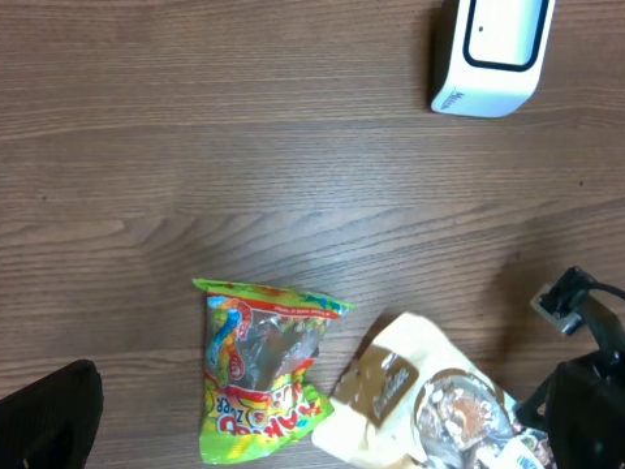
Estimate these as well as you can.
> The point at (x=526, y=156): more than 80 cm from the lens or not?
No
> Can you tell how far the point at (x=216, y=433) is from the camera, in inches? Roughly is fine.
Approximately 15 in
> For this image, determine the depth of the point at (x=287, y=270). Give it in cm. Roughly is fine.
Approximately 41 cm
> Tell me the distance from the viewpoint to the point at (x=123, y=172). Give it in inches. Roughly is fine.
Approximately 16 in
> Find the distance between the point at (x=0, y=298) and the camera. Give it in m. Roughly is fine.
Approximately 0.38 m
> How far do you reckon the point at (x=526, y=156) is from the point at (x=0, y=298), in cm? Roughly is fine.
Approximately 54 cm
